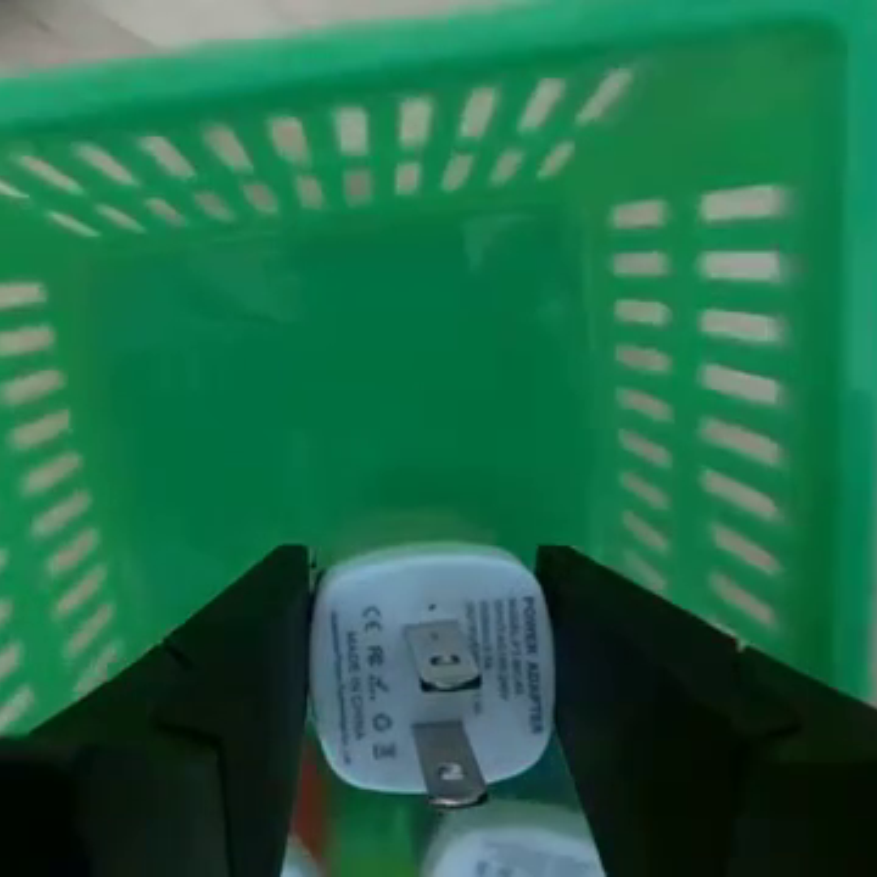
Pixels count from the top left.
(1) How far should the end effector advance along its axis to be level with the green tray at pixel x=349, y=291? Report lengths in inches. Answer in a sentence.
Solution: I'd say 1.4 inches.
(2) State the distance between the gripper fingertips and the white plug at pixel x=429, y=641. Report lengths in inches. Tell me briefly.
Solution: 0.8 inches.
(3) How far is the green tray displaced vertically from the end effector's aim, in the end effector frame? Report lengths in inches. Answer in a sentence.
Solution: Shift 1.3 inches up to line up.
(4) Tell me the sideways distance I'd have to cover to line up with the green tray. Report lengths in inches. Tell me briefly.
Solution: 0.4 inches left to line up with the green tray.
